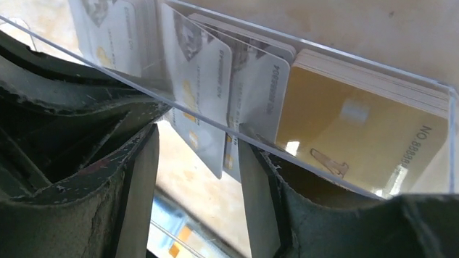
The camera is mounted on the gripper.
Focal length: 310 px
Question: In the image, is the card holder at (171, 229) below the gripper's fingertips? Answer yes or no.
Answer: Yes

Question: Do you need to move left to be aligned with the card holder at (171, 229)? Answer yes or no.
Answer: Yes

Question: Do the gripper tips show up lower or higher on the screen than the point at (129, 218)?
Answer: Higher

